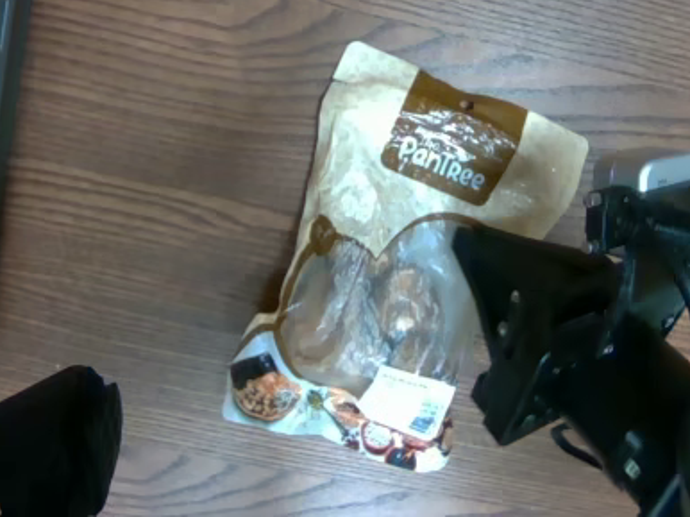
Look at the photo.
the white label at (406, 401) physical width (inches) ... 1.8
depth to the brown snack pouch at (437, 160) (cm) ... 34.4
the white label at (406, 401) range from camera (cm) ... 33.0
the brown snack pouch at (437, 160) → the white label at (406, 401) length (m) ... 0.140
